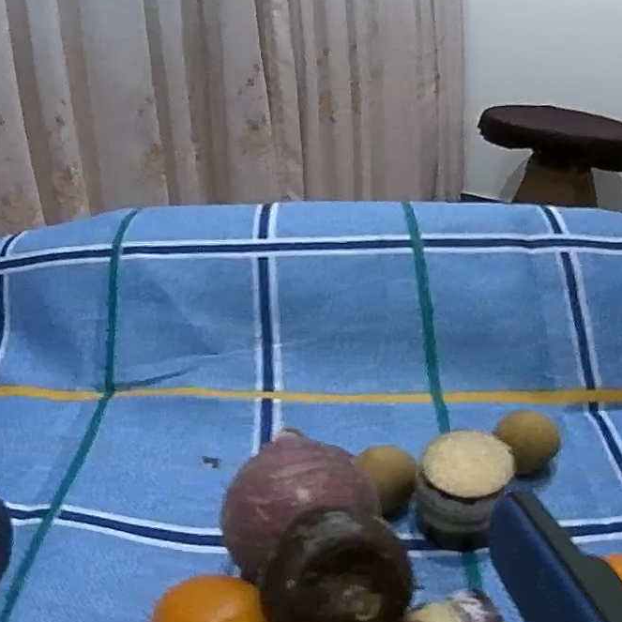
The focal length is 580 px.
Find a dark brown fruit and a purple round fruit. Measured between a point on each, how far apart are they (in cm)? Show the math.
Dark brown fruit: at (336, 583), depth ~ 13.0 cm
Purple round fruit: at (294, 503), depth ~ 15.4 cm
Offset across the image ~ 1.7 cm
Depth offset = 15.4 - 13.0 = 2.4 cm
Distance = sqrt(offset across the image**2 + depth offset**2) = sqrt(1.7**2 + 2.4**2) = 2.9 cm
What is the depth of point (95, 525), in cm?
20.4
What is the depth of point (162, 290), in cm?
28.9
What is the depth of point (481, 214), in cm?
28.4
